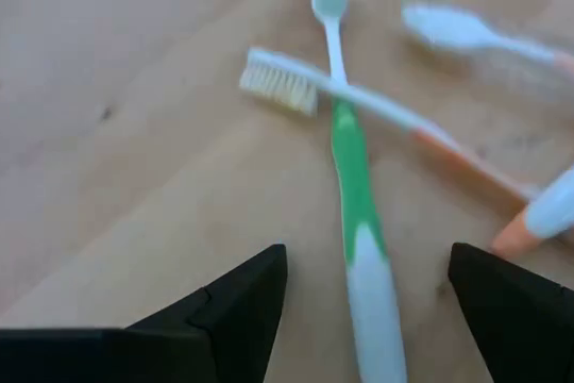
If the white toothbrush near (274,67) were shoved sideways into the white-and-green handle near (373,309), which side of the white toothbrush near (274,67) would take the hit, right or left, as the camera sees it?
right
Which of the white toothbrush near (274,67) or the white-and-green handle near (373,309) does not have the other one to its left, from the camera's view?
the white toothbrush
